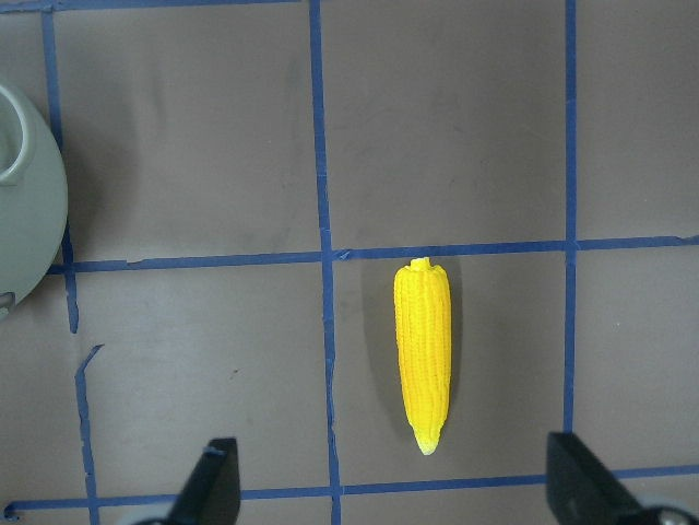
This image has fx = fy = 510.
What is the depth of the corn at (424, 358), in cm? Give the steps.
Physical span ≈ 18.8 cm
Endpoints: (420, 258), (429, 454)
Apparent span = √((429 − 420)² + (454 − 258)²) = 196 px
Depth = focal length × physical span / apparent span = 510 × 18.8 / 196 = 48.9 cm
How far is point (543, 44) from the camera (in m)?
0.466
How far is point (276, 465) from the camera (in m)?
0.506
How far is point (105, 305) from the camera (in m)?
0.483
